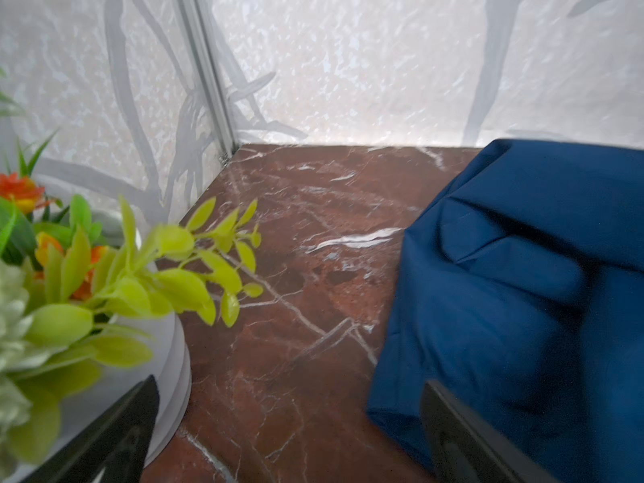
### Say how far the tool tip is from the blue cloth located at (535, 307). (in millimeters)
189

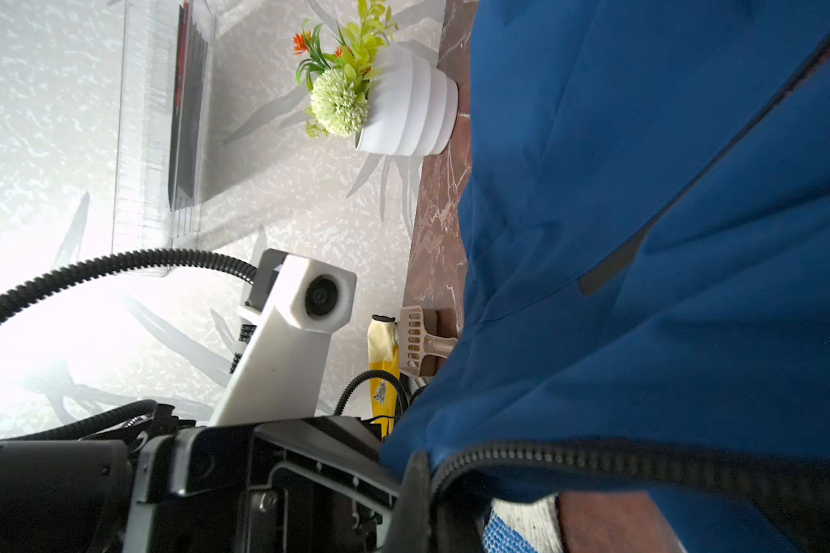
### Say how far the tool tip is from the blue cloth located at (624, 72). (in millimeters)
178

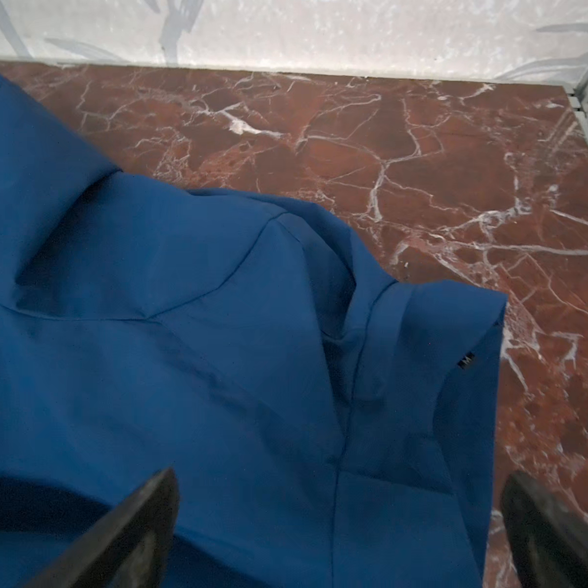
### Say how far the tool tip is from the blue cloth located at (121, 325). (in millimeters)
177

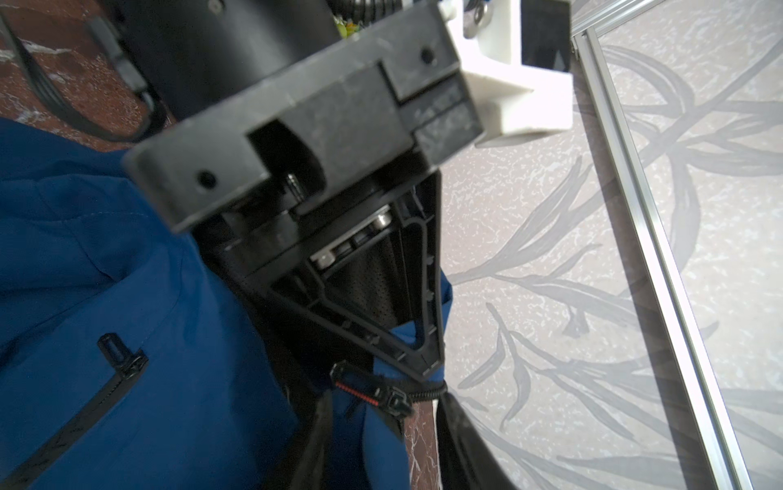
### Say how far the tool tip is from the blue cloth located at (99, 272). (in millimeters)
221

